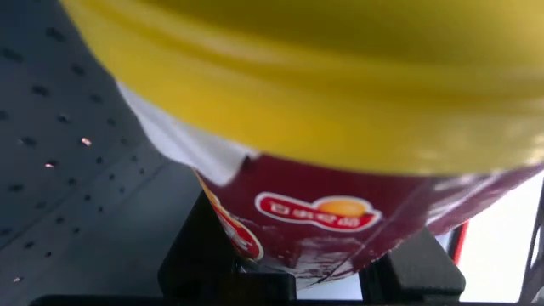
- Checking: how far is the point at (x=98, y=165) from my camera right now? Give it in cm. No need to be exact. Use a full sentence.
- From the lens, the point at (x=98, y=165) is about 22 centimetres away.
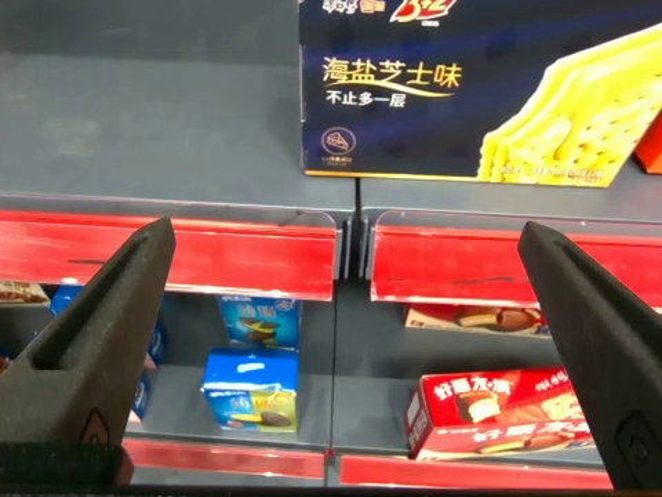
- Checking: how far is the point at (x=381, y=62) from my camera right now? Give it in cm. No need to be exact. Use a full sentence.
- From the lens, the point at (x=381, y=62) is about 19 centimetres away.
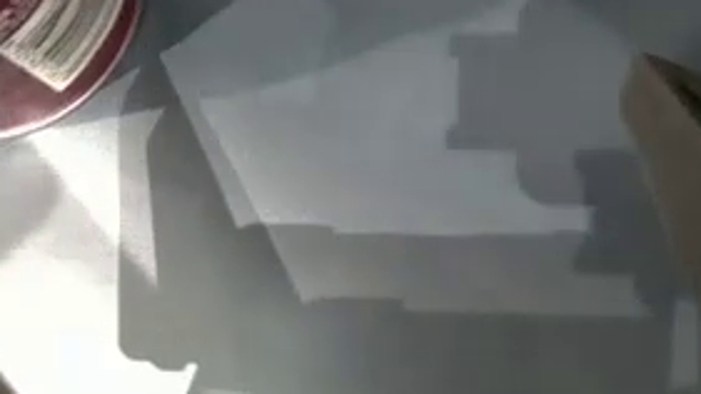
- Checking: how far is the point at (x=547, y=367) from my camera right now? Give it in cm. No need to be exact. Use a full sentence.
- From the lens, the point at (x=547, y=367) is about 17 centimetres away.
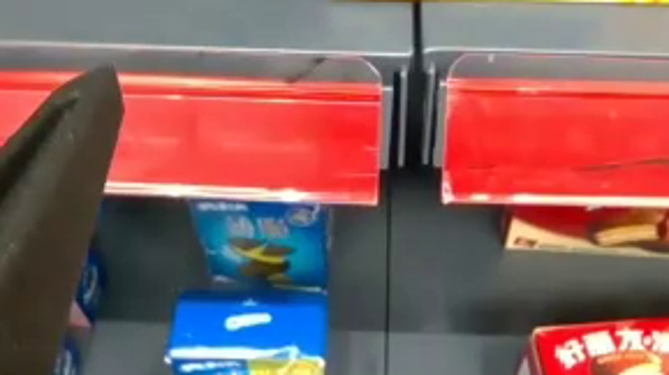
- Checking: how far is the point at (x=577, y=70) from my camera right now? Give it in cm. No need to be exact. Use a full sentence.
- From the lens, the point at (x=577, y=70) is about 23 centimetres away.
